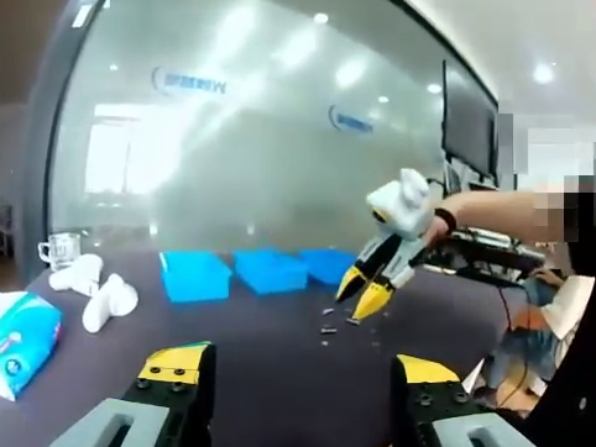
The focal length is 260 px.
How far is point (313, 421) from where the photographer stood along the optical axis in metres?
0.18

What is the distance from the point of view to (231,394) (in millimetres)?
202

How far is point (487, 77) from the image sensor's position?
174.0cm

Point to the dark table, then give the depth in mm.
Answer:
(273, 387), 221 mm

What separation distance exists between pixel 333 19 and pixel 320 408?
1.27m

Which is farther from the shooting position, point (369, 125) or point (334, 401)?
point (369, 125)

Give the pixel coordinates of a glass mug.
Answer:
(59, 250)

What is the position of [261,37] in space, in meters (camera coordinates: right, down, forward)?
(-0.130, -0.650, 0.740)

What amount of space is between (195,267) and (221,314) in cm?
19.4

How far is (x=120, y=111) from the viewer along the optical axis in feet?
1.85

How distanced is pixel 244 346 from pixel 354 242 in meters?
0.85

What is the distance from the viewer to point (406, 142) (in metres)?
1.20

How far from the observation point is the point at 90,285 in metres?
0.34

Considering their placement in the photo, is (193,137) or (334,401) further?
(193,137)

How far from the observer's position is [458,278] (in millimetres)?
677

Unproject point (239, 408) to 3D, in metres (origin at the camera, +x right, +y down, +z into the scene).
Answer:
(-0.053, 0.161, 0.185)

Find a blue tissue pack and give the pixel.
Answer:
[12, 342]

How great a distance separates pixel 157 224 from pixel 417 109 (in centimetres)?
133.8

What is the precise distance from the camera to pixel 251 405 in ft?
0.63

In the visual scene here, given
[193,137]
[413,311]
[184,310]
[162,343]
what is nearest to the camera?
[162,343]
